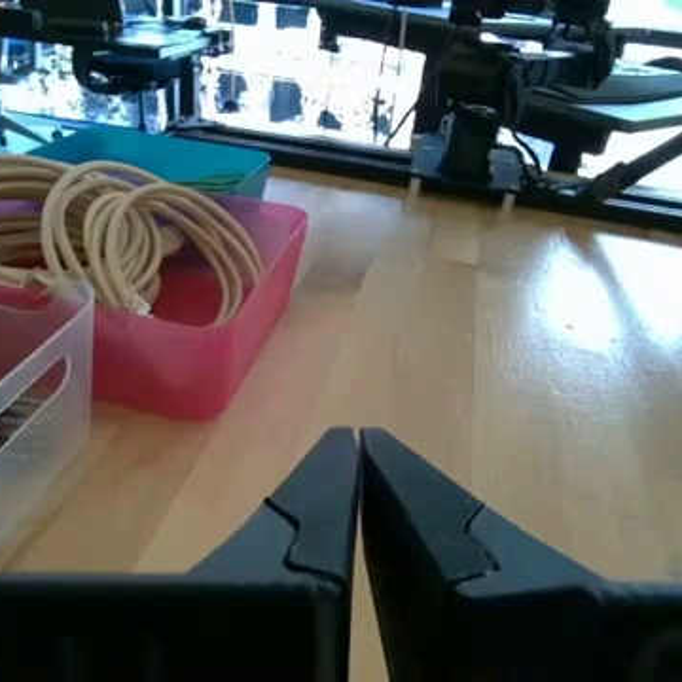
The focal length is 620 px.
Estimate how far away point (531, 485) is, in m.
0.325
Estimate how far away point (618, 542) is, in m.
0.297
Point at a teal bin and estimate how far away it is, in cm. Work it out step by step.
Pixel: (190, 158)
Opposite edges: (56, 140), (267, 176)
Apparent span = sqrt((267 - 56)**2 + (176 - 140)**2) = 214 px
True span ~ 19.9 cm
Depth = focal length * true span / apparent span = 620 * 19.9 / 214 = 57.7 cm
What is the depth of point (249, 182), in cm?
51.4
